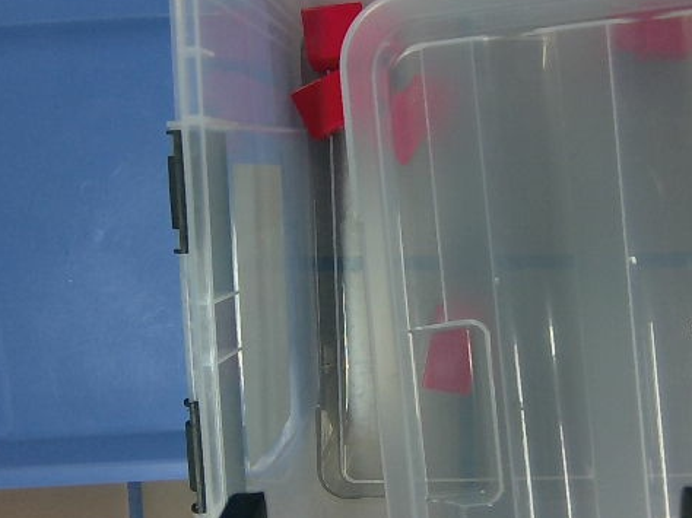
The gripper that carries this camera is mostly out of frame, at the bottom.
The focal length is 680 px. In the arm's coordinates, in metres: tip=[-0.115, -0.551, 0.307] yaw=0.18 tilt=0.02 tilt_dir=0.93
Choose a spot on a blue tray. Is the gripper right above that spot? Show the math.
Blue tray: at (67, 381)
Spot straight below the gripper: (432, 301)
Offset right in the image ~ -0.255 m
Offset up in the image ~ -0.051 m
Image right, in the arm's axes = (cos(yaw), sin(yaw)) = (cos(0.18), sin(0.18)) = (0.984, 0.179)
Image up, in the arm's axes = (-sin(yaw), cos(yaw)) = (-0.179, 0.984)
Move = offset right * image right + offset up * image up = -0.255 * (0.984, 0.179) + (-0.051) * (-0.179, 0.984) = (-0.242, -0.096) m
Goal = tip + move = (-0.115, -0.551) + (-0.242, -0.096) = (-0.357, -0.647) m
Length of the move = sqrt((-0.242)**2 + (-0.096)**2) = 0.260 m
Lined up (within 0.02 m)? 0.260 >= 0.02, so no
